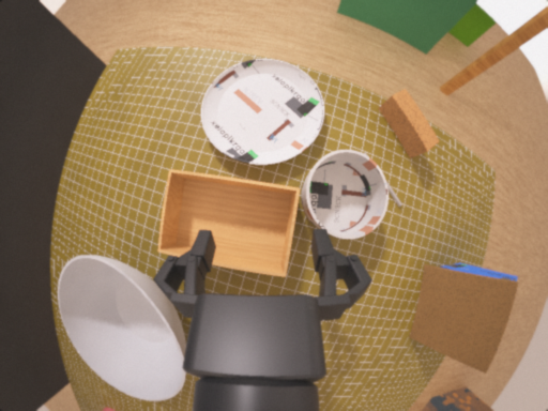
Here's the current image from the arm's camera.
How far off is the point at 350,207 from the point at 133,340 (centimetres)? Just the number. 33
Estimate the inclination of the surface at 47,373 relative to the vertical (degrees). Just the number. 0
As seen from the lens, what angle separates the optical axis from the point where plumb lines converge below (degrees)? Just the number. 2
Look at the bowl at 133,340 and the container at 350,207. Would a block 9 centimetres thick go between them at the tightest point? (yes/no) yes
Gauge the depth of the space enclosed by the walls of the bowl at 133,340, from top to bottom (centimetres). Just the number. 7
